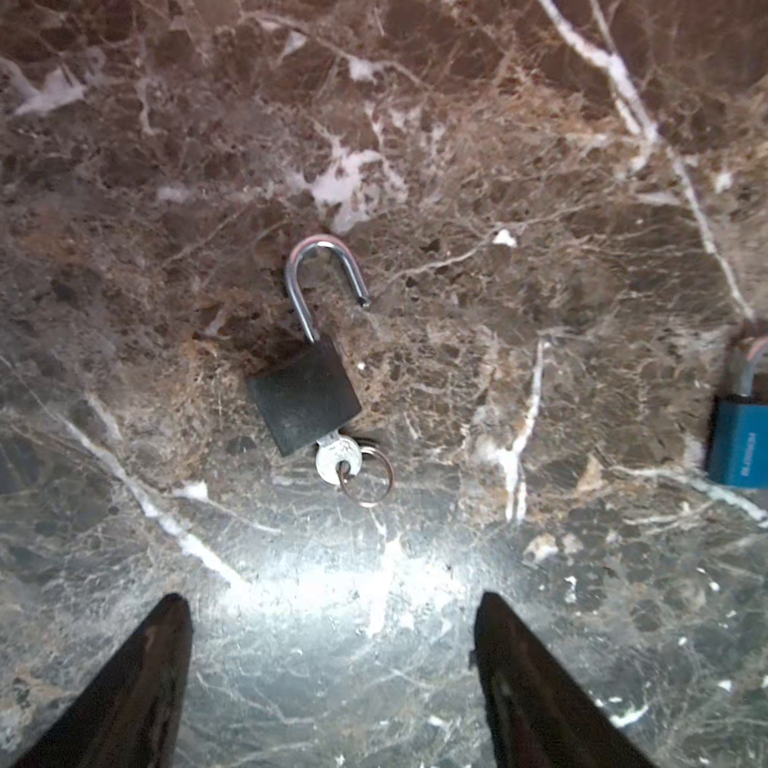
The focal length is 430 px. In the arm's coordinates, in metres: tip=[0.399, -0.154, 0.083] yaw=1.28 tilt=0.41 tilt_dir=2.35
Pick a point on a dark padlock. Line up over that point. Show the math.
Dark padlock: pixel (304, 395)
Going straight down, the gripper lands at: (290, 498)
Offset right in the image ~ 0.003 m
Offset up in the image ~ 0.038 m
Image right, in the arm's axes = (cos(yaw), sin(yaw)) = (cos(1.28), sin(1.28)) = (0.287, 0.958)
Image up, in the arm's axes = (-sin(yaw), cos(yaw)) = (-0.958, 0.287)
Move = offset right * image right + offset up * image up = 0.003 * (0.287, 0.958) + 0.038 * (-0.958, 0.287) = (-0.036, 0.014) m
Target = tip + move = (0.399, -0.154) + (-0.036, 0.014) = (0.363, -0.140) m
Distance to move = sqrt((-0.036)**2 + 0.014**2) = 0.039 m
Already lined up (within 0.02 m)? 0.039 >= 0.02, so no
